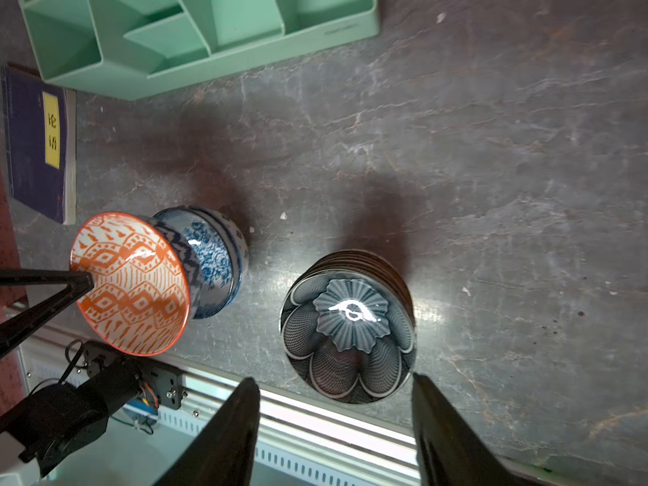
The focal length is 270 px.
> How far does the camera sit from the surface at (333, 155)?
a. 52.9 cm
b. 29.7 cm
b.
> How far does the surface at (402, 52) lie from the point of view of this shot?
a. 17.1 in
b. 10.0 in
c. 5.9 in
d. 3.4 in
b.
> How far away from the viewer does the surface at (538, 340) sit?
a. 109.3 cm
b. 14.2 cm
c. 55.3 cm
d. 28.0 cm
d.
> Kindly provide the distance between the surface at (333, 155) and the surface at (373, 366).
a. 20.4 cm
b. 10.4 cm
a.
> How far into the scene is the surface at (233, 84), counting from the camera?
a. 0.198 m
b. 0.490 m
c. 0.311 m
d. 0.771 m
c.
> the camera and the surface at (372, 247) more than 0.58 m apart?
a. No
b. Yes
a.
